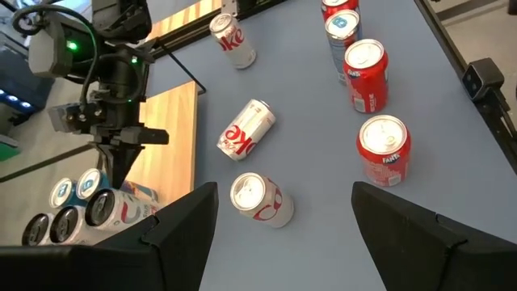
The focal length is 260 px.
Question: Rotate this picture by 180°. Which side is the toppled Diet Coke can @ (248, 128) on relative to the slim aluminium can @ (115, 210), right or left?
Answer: Left

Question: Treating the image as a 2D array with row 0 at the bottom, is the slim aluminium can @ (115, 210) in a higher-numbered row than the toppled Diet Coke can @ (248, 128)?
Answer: No

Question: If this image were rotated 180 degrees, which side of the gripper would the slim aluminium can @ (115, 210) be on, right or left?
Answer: Right

